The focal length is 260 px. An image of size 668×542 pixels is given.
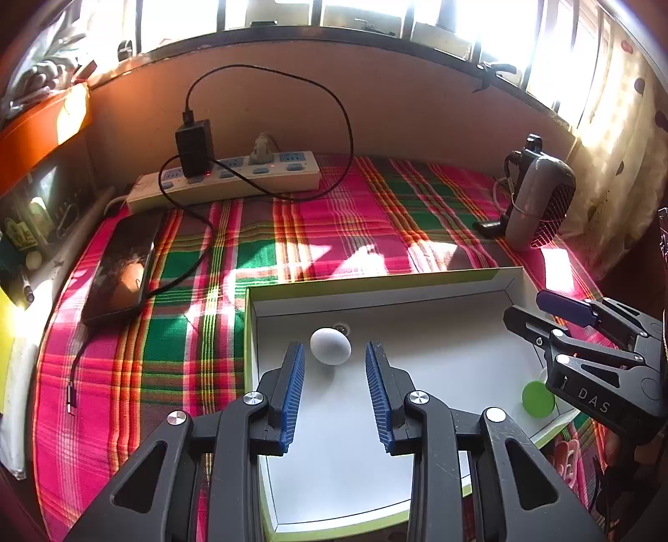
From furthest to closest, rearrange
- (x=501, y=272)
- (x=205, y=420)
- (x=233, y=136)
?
(x=233, y=136)
(x=501, y=272)
(x=205, y=420)

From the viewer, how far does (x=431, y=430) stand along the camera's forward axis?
0.061m

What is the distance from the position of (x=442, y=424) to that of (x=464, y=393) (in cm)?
11.6

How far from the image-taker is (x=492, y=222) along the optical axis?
11.50 inches

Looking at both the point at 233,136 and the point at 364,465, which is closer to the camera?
the point at 364,465

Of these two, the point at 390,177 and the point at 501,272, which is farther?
the point at 390,177

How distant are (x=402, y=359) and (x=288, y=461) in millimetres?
101

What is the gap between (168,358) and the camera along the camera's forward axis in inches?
5.93

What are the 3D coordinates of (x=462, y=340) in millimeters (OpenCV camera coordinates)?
(101, 45, 182)

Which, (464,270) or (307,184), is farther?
(307,184)

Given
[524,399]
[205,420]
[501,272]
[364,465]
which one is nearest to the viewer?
[205,420]

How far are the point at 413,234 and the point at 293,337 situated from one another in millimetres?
169

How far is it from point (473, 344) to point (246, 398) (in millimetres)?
175

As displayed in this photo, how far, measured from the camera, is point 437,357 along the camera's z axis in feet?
0.564

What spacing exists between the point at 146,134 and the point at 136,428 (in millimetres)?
408

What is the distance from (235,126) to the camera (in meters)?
0.317

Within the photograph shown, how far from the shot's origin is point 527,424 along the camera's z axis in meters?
0.135

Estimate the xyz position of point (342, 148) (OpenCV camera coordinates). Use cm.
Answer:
(1.5, -22.3, 38.4)

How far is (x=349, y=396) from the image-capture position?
150mm

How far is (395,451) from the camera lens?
6.5 centimetres

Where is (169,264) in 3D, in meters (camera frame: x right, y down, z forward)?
(-0.154, -0.017, 0.206)

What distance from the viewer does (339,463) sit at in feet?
0.401

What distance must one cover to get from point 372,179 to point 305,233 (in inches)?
6.22
